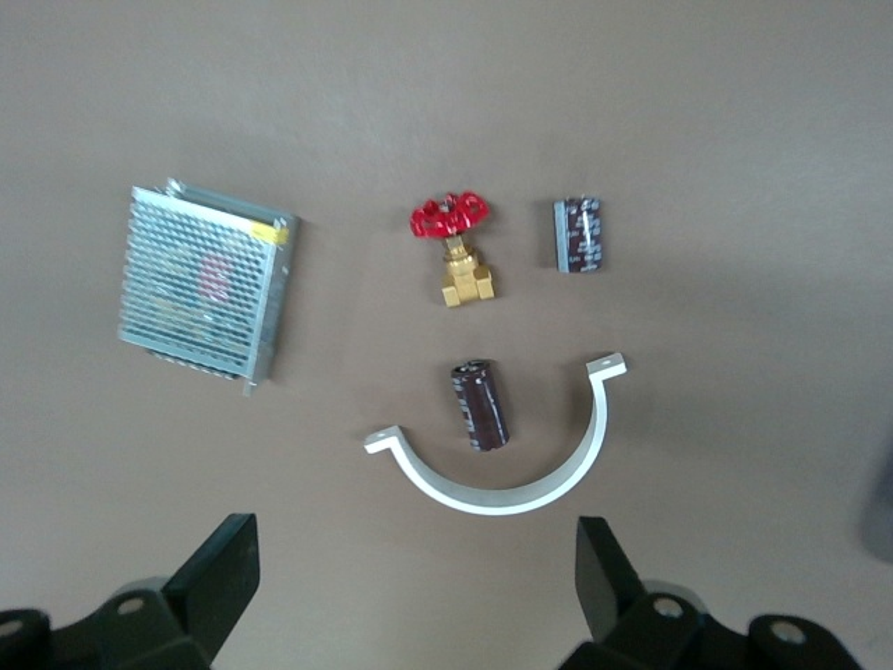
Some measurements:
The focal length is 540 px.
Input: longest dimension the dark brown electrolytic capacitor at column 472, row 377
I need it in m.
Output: 0.065 meters
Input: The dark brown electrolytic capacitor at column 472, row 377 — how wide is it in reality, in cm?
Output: 2.7 centimeters
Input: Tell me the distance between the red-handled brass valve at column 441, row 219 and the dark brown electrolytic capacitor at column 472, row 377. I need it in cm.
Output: 11.3 centimeters
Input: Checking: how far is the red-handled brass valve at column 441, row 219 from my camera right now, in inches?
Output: 13.4 inches
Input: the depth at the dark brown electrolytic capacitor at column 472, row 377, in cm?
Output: 38.4 centimeters
